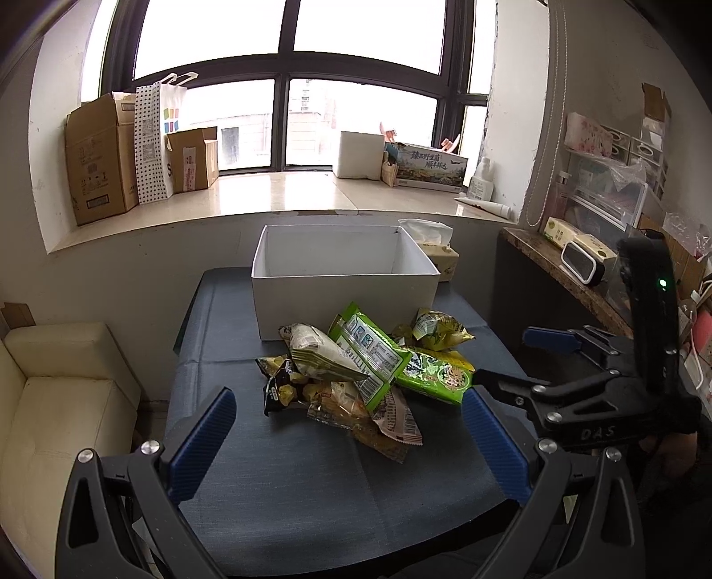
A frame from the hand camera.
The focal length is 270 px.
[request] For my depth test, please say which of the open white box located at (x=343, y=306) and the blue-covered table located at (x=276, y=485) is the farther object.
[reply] The open white box sits farther back.
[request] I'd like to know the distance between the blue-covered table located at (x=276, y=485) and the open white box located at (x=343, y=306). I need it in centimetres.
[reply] It comes to 27.1 centimetres.
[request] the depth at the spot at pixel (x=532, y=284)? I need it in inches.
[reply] Around 37.5 inches.
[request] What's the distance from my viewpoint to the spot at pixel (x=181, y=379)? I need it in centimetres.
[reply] Estimated at 34.7 centimetres.
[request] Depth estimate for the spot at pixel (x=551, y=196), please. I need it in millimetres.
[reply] It's roughly 663 millimetres from the lens.
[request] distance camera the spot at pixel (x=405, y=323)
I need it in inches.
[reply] The spot at pixel (x=405, y=323) sits about 18.4 inches away.
